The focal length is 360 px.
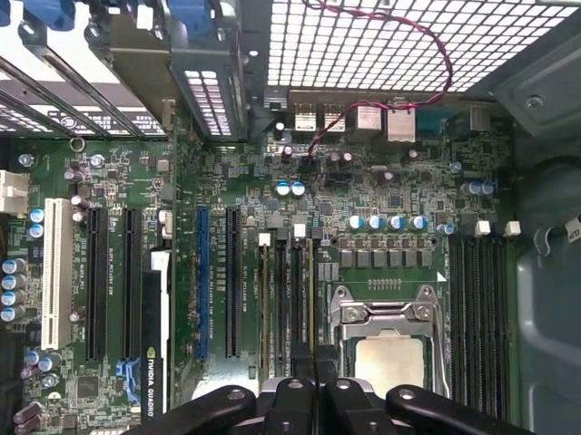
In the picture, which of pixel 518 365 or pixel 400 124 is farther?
pixel 518 365

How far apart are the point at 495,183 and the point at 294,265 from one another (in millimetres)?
147

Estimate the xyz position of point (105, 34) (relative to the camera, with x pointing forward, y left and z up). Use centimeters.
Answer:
(11.6, 6.0, 6.1)

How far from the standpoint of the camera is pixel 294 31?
141 mm

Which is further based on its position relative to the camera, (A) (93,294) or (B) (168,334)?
(A) (93,294)

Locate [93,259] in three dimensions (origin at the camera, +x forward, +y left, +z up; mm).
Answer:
(211, 115, -22)

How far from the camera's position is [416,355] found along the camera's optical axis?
8.75 inches

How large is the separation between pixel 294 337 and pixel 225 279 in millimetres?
56

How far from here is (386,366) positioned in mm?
221

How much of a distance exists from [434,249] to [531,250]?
0.063 m

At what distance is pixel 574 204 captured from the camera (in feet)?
0.643

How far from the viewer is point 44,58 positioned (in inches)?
4.88

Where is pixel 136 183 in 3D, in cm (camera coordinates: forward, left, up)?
(22.1, 9.4, 2.4)

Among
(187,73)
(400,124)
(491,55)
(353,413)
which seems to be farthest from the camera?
(400,124)

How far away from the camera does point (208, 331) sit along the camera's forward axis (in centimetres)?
22.1

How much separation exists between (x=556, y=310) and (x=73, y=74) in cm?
27.8

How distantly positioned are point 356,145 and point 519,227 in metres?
0.123

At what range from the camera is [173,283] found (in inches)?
6.02

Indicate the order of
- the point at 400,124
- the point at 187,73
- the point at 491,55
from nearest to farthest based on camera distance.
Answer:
the point at 187,73
the point at 491,55
the point at 400,124

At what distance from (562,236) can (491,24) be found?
0.136 metres

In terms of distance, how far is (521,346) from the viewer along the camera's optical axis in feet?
0.768

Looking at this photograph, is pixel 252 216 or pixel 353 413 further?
pixel 252 216

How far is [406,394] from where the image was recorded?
0.107m
